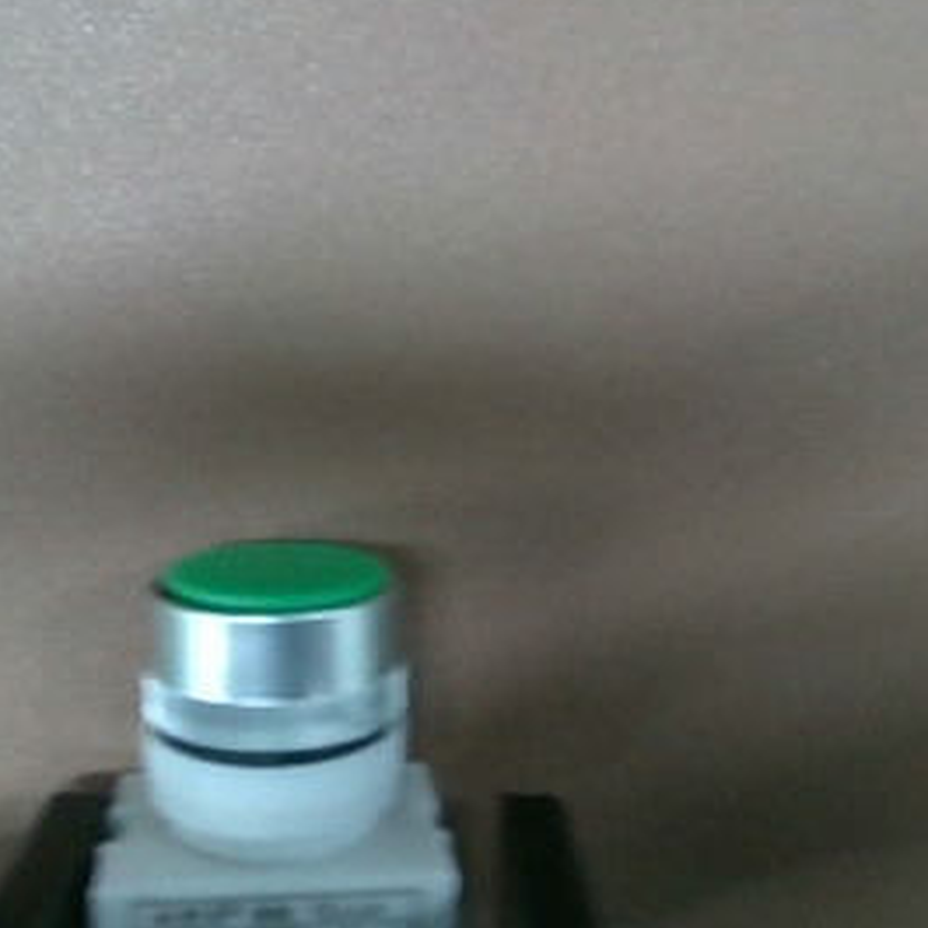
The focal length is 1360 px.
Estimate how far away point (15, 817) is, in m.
0.162
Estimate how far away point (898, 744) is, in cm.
17.3
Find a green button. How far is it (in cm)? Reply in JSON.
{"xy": [243, 572], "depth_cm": 15.2}
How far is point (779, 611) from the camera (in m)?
0.169
